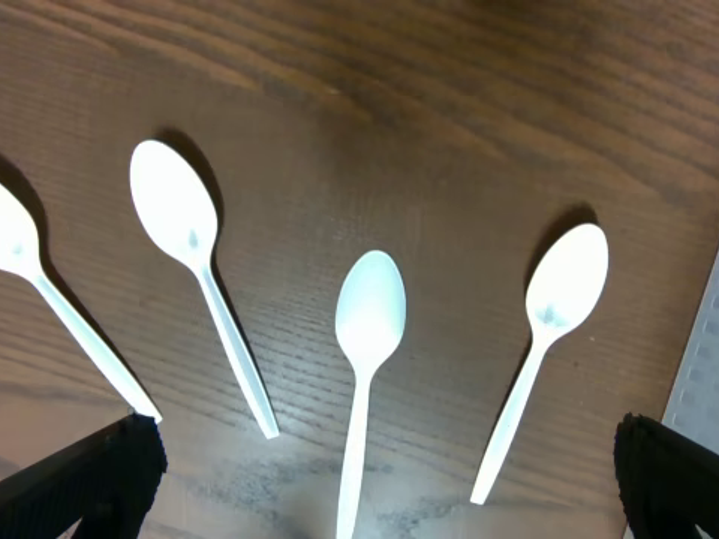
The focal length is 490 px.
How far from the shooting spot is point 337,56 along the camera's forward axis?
0.824ft

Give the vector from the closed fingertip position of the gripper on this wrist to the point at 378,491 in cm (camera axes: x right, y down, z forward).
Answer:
(0.7, 9.3, 18.2)

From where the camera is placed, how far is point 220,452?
0.907ft

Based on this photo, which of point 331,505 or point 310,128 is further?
point 331,505

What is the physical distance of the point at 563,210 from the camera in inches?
10.13

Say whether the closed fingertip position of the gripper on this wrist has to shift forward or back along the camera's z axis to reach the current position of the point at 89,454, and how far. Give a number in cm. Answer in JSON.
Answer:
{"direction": "back", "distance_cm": 1.8}

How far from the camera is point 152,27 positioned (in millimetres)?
252

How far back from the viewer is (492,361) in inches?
10.52

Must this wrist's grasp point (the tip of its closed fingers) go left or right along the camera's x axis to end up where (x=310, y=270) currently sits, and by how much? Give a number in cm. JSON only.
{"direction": "left", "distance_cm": 2.9}

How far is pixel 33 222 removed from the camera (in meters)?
0.265

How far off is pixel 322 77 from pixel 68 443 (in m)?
0.246

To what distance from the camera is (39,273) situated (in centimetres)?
26.2

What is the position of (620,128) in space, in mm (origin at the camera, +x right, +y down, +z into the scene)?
(140, -76, 252)

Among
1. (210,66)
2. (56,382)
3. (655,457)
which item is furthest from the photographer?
(56,382)

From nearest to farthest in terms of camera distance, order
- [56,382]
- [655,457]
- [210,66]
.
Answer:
1. [655,457]
2. [210,66]
3. [56,382]

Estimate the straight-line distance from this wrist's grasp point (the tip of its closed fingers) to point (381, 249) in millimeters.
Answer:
173

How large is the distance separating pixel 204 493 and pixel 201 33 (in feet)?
0.820

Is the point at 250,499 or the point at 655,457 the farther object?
the point at 250,499

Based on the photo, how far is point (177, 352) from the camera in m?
0.270

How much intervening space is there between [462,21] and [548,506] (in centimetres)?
27.4

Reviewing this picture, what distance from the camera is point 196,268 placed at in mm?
260

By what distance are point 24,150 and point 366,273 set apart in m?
0.190

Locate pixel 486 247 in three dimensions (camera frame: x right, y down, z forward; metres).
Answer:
(0.069, -0.012, 0.260)

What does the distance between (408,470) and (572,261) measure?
0.148 m

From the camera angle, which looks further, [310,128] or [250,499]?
[250,499]

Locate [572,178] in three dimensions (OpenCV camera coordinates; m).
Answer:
(0.115, -0.049, 0.255)

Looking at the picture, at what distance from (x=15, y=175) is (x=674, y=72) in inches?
13.86
